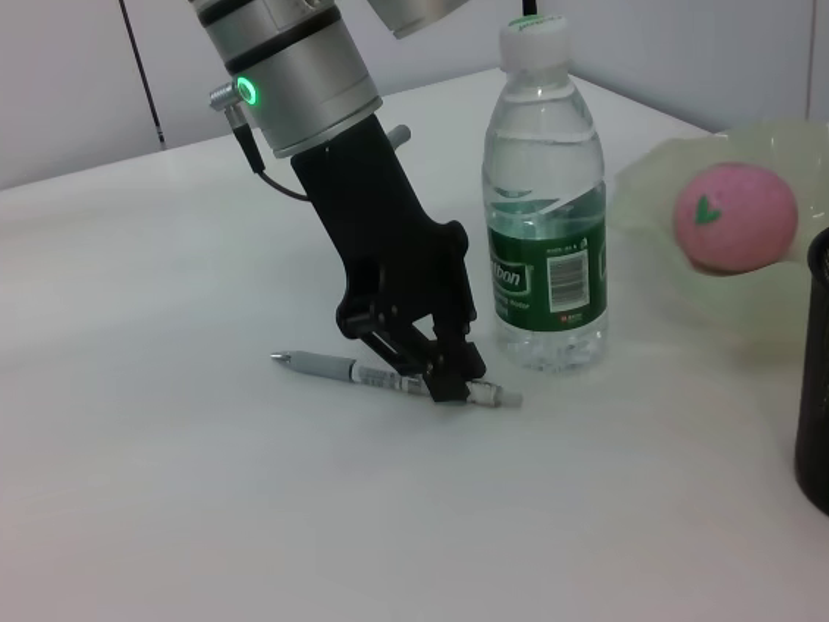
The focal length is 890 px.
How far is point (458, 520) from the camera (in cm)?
38.9
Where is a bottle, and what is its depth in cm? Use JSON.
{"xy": [543, 163], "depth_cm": 41.5}
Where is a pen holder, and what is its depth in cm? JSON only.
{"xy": [823, 412], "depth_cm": 34.6}
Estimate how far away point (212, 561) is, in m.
0.39
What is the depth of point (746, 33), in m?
0.67
